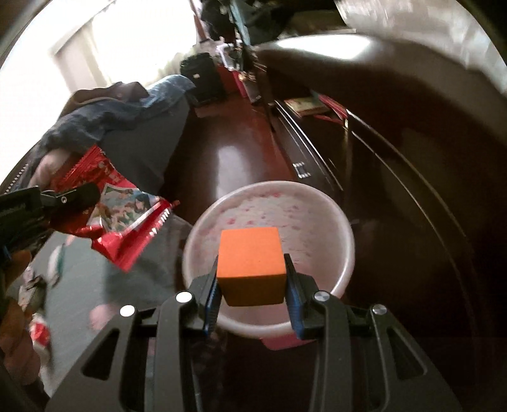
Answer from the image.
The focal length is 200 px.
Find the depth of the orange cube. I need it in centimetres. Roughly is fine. 9 centimeters
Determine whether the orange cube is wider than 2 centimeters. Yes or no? Yes
